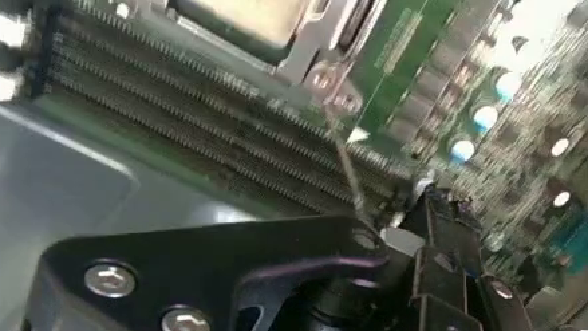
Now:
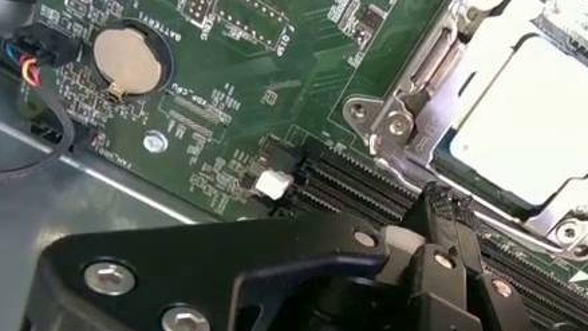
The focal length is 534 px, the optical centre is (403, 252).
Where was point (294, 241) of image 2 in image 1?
on the gripper
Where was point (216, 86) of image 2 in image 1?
out of view
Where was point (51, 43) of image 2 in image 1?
out of view
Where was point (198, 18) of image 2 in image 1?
out of view
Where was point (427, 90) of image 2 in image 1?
out of view
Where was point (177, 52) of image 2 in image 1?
out of view
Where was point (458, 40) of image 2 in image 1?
out of view
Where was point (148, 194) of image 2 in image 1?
out of view
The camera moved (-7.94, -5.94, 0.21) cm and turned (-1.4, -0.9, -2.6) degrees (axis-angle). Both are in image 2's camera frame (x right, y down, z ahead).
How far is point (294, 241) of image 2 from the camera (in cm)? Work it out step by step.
Same point in image 1: it moves with the camera, so can't triangulate
Depth ≈ 9.8 cm
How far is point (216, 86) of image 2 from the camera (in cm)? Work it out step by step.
Same point in image 1: out of view, so can't triangulate
Depth ≈ 16.6 cm
